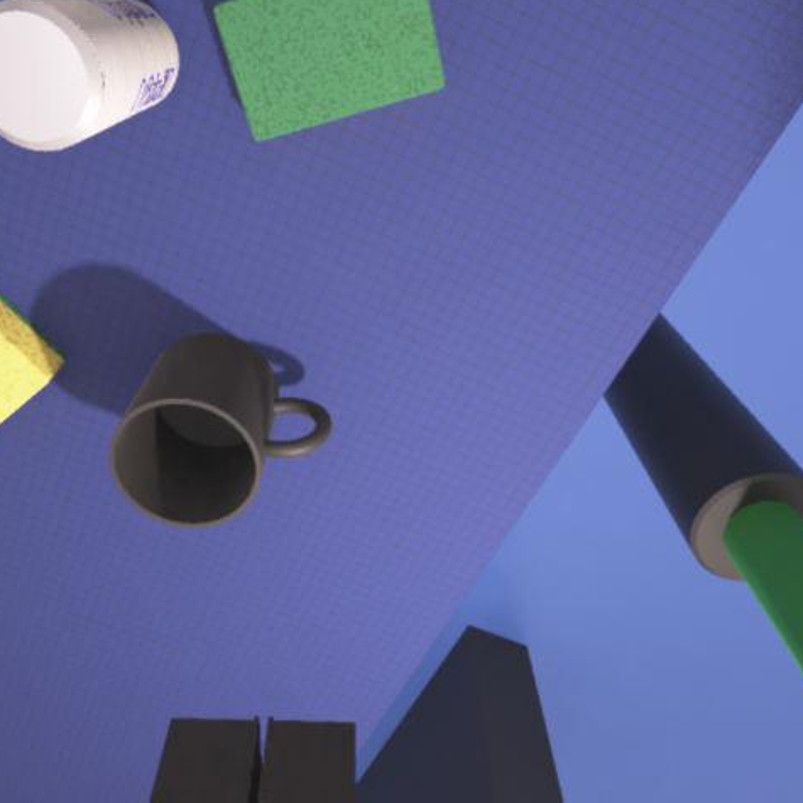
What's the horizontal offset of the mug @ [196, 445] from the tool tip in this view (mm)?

left by 93

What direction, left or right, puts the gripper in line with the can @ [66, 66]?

left

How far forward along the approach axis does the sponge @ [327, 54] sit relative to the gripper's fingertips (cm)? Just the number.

34.3

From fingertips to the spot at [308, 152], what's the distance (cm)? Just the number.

37.0

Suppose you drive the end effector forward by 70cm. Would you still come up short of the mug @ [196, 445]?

No

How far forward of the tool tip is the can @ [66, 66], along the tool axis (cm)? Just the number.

23.6

